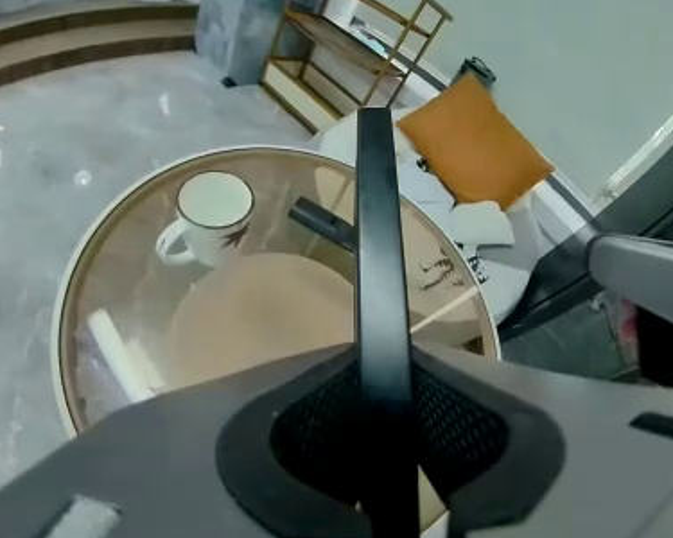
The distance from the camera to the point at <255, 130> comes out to 111.6 cm.
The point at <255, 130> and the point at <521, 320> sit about 128.6 cm from each other.
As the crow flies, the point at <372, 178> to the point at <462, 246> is 87.7 cm.
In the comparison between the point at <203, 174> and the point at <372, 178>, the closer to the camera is the point at <372, 178>.
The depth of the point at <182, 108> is 102.1 cm.
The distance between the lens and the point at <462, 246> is 87.0 cm.
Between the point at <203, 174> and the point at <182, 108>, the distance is 111.8 cm.
